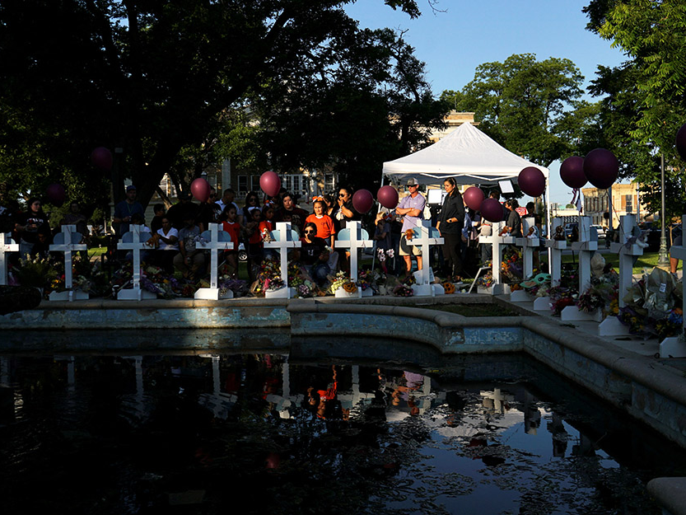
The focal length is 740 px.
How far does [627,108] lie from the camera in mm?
27938

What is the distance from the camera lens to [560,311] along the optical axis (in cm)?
984

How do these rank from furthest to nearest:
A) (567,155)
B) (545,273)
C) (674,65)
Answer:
(567,155) > (674,65) > (545,273)

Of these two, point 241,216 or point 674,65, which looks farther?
point 674,65

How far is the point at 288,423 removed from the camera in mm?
6329

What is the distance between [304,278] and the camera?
42.3 feet

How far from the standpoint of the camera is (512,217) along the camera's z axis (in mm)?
14913

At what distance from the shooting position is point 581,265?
955 cm

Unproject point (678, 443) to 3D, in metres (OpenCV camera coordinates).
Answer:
(2.47, 1.37, 5.50)

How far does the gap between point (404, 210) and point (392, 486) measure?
997cm

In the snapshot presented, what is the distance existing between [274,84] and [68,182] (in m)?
24.1

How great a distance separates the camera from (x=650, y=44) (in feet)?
68.7

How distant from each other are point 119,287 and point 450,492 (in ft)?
31.2

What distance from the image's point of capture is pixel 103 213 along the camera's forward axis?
5756 centimetres

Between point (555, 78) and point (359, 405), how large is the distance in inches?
2182

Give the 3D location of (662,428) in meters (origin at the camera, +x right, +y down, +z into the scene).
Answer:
(2.47, 1.32, 5.77)

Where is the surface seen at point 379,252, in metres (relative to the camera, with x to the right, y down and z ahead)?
(0.72, -0.10, 14.84)

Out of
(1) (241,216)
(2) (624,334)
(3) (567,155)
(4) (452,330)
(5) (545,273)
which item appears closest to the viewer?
(2) (624,334)

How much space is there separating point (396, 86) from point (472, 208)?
14612 millimetres

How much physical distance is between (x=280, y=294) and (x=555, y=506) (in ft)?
28.0

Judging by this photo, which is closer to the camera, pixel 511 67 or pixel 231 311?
pixel 231 311

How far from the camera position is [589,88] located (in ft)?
107
